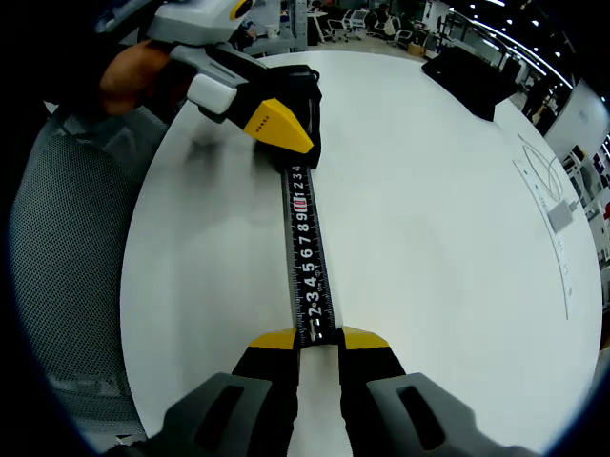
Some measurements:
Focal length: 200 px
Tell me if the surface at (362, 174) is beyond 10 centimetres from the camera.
yes
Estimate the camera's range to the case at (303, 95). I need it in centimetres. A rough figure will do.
roughly 13 centimetres
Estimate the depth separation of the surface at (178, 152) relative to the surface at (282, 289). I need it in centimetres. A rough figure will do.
roughly 7 centimetres
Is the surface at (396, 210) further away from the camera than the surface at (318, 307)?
yes
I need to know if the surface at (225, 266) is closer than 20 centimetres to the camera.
yes
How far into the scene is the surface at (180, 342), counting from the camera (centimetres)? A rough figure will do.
roughly 12 centimetres
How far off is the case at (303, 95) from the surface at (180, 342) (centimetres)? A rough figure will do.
roughly 21 centimetres
